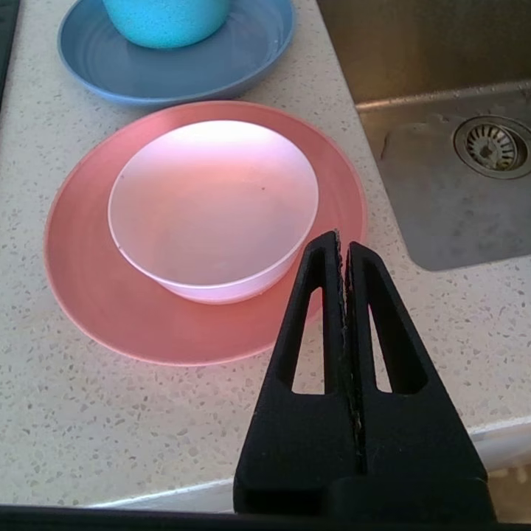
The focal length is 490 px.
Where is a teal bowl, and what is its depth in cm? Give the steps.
Location: (160, 24)
Edge pixels: (113, 24), (223, 24)
Size in pixels = 223 - 113 = 110 px
True size ≈ 9.1 cm
Depth = focal length × true size / size in pixels = 490 × 9.1 / 110 = 40.5 cm
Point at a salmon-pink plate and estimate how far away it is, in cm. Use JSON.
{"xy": [169, 330], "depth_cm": 28.2}
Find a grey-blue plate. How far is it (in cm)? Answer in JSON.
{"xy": [140, 76], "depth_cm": 40.4}
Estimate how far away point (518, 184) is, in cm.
64.1
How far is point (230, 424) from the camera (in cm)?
27.7
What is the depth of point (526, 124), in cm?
69.4
